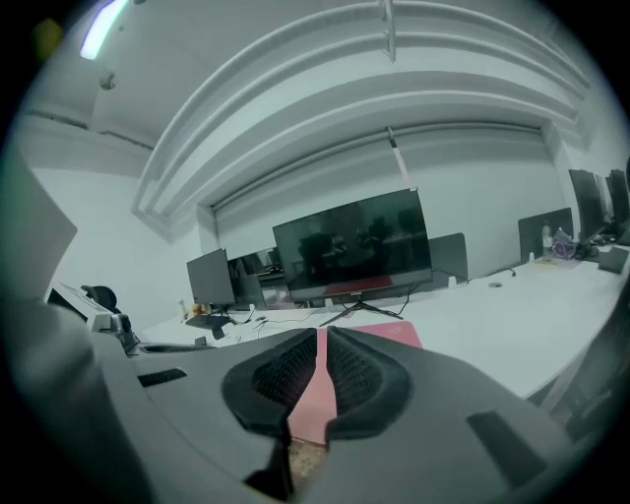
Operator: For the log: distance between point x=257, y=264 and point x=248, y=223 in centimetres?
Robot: 38.6
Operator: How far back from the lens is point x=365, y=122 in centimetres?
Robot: 77.6
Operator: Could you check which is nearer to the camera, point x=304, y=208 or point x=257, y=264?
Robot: point x=304, y=208
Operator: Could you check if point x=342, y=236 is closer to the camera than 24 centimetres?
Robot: no
